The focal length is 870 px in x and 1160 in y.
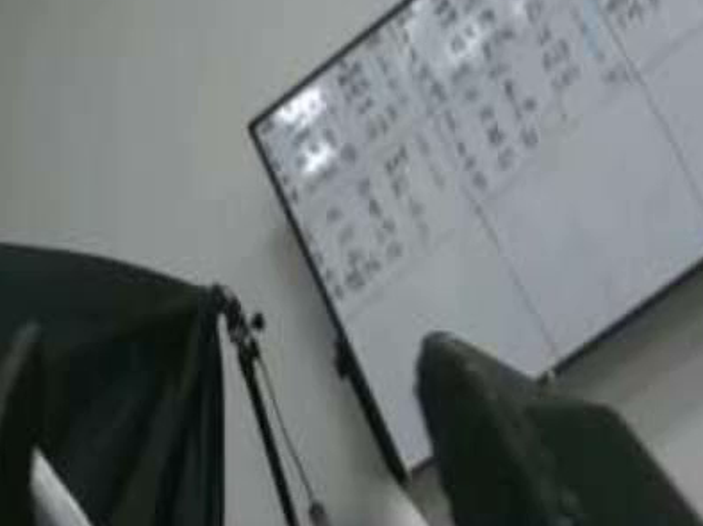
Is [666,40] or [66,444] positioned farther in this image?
[666,40]

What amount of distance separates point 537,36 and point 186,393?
1.559 m

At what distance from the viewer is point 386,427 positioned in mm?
2477

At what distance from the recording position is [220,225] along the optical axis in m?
2.729

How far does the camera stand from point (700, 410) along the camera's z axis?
2.895 meters

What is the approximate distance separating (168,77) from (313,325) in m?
0.758

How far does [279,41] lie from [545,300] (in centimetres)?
99.3

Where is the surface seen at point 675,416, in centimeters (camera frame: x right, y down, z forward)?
(96.0, 36.2, 288.7)

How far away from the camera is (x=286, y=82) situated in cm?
278.3

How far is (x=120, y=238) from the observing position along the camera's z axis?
271.9 centimetres

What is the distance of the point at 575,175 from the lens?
2.553 m

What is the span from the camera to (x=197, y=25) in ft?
9.180

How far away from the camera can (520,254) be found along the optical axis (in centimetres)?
253.2

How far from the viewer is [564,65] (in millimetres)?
2570

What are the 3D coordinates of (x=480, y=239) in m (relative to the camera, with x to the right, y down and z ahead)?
(0.339, -0.040, 2.531)

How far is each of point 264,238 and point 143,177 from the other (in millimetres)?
419

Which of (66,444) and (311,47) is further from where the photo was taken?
(311,47)

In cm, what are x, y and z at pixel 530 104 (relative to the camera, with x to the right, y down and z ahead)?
(46.8, -31.6, 256.1)

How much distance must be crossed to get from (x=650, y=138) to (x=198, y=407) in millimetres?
1635

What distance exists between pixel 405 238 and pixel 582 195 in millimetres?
472
